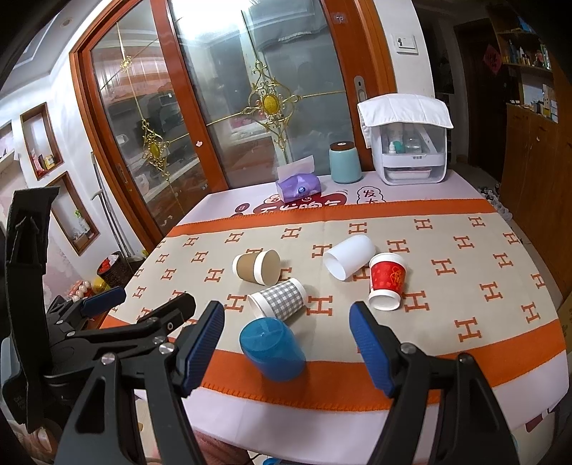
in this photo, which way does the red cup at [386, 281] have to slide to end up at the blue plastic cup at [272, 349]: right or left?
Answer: left
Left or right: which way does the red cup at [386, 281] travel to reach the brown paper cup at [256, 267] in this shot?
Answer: left
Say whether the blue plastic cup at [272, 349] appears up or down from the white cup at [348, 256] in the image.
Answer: down
